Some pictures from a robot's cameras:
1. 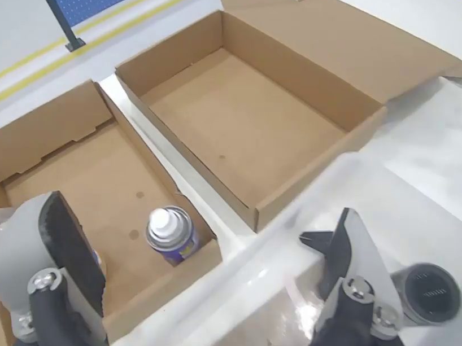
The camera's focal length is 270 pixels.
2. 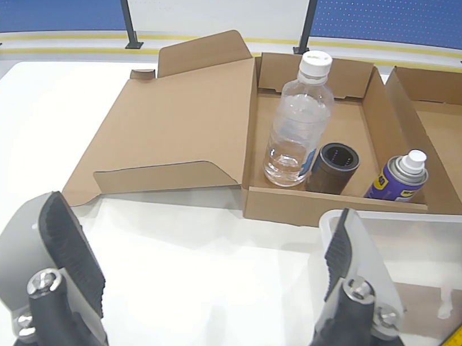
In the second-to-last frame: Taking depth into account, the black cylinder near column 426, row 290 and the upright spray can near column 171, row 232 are 8.6 inches apart.
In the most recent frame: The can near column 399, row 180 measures 1.8 inches across.
